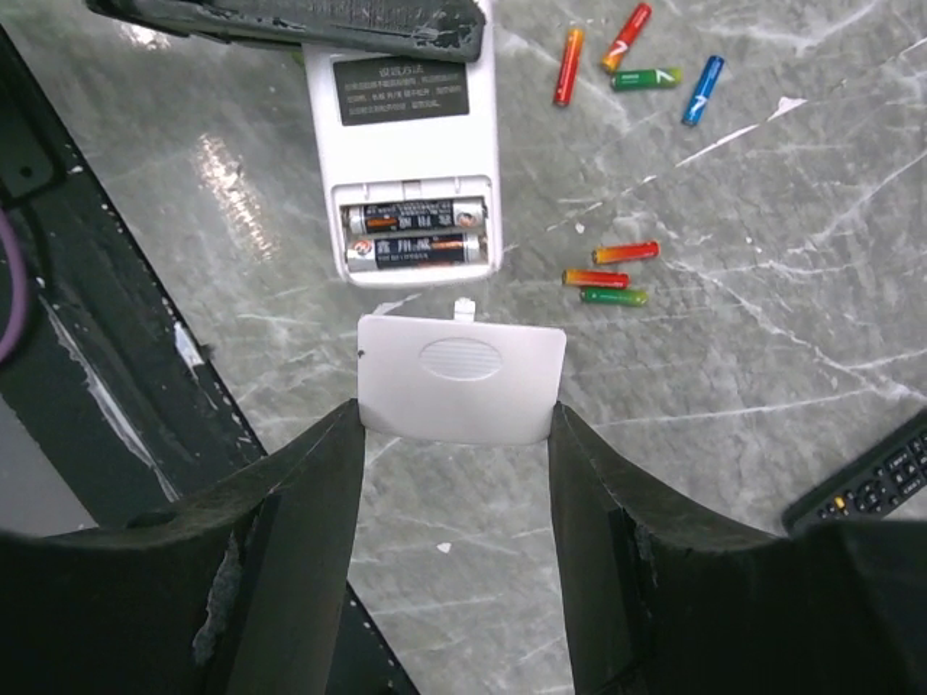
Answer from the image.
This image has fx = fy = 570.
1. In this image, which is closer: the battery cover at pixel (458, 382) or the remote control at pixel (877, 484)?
That's the battery cover.
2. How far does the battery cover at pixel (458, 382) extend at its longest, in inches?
Estimated 1.9 inches.
